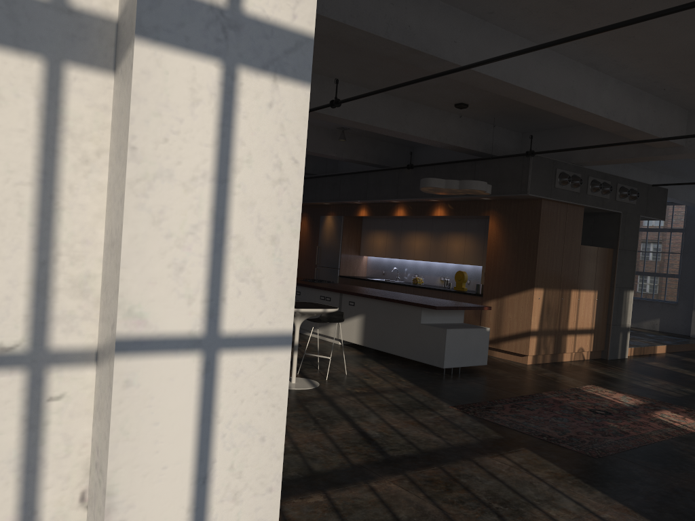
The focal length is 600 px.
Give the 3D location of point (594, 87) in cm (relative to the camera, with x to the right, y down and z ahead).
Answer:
(259, -218, 705)

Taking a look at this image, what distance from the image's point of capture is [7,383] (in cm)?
120

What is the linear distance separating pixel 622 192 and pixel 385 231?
5.10 metres

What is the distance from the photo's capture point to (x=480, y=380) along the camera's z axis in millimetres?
8257

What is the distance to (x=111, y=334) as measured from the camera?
122 centimetres

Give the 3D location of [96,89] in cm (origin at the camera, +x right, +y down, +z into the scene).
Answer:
(-58, -39, 126)

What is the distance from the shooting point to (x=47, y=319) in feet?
4.05

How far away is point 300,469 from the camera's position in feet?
14.5

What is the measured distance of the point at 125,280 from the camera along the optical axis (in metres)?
1.19

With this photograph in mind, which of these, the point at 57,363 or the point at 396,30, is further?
the point at 396,30

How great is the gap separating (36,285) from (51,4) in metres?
0.56

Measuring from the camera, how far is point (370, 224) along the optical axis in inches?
556

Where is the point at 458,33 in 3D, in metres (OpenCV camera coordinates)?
(0.80, -2.26, 5.65)

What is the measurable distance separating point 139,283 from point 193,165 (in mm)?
270

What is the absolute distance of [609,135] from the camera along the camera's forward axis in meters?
9.40

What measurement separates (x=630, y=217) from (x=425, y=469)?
27.2 feet

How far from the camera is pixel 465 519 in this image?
379 cm

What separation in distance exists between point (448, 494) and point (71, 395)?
3.36m

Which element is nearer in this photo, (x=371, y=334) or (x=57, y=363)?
(x=57, y=363)

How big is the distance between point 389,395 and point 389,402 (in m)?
0.32

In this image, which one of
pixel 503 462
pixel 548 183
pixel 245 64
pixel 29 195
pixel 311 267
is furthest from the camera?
pixel 311 267

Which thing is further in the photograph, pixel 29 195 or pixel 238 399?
pixel 238 399

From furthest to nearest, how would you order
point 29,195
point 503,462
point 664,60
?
1. point 664,60
2. point 503,462
3. point 29,195
